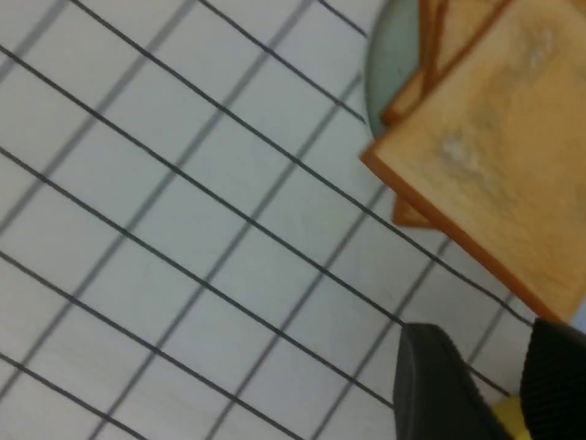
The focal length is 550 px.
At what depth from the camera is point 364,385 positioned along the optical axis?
30.0cm

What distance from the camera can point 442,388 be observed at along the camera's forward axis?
9.3 centimetres

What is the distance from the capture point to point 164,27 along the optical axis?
290mm

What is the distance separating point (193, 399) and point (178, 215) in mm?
94

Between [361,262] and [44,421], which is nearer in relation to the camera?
[44,421]

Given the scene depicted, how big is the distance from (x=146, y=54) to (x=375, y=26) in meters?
0.126

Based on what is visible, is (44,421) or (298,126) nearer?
(44,421)

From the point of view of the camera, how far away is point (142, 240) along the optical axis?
0.911 feet

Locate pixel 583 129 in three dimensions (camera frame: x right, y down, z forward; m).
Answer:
(0.143, -0.044, 0.278)

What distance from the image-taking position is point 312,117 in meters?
0.304

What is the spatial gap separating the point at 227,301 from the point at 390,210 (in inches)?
4.06

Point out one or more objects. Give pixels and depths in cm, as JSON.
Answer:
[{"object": "toast plate", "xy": [392, 79], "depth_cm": 31.4}]

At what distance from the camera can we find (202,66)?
0.293 meters

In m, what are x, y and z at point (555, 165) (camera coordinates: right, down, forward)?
(0.126, -0.026, 0.272)

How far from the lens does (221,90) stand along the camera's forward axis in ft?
0.964

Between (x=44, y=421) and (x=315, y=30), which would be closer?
(x=44, y=421)

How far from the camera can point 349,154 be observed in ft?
1.007

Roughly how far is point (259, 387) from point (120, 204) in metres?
0.118
